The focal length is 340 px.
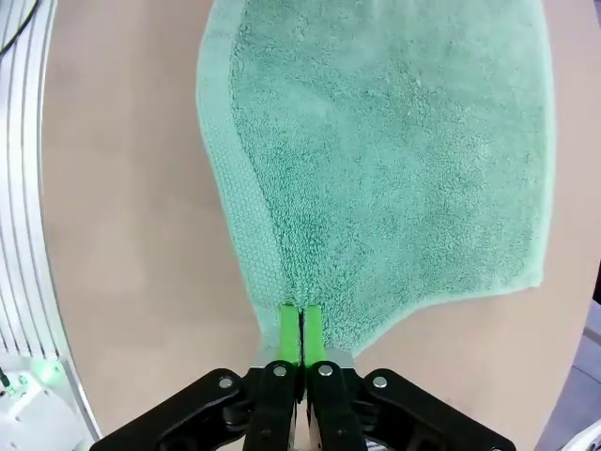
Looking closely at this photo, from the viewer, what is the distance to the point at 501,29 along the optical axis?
0.778 ft

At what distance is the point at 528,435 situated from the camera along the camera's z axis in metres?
0.36

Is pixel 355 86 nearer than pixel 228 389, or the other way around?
pixel 228 389

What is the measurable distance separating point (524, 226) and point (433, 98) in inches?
5.98

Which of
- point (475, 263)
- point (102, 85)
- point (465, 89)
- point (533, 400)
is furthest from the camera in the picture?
point (533, 400)

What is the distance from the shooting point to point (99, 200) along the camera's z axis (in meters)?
0.23

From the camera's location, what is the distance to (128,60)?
0.21 m

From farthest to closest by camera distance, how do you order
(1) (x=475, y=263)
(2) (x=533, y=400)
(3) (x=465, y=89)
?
(2) (x=533, y=400) > (1) (x=475, y=263) > (3) (x=465, y=89)

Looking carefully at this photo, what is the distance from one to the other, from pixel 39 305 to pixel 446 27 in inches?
22.85

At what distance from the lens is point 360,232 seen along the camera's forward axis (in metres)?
0.24

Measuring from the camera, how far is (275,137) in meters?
0.21

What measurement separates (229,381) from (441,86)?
25.4 cm

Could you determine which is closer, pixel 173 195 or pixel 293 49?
pixel 293 49

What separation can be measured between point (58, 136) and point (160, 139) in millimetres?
92

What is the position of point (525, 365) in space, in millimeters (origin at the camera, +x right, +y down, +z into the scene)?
(263, 155, 318)

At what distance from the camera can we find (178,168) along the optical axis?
0.764 feet

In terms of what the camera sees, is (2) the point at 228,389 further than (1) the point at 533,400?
No

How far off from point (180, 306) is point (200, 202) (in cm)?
8.5

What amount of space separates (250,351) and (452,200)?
0.21 metres

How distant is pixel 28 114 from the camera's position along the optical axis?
0.32m

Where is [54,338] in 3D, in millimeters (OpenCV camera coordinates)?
(-358, 153, 383)

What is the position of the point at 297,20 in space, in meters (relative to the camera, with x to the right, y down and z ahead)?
(-0.003, -0.151, 0.209)

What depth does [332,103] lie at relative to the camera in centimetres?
22.6
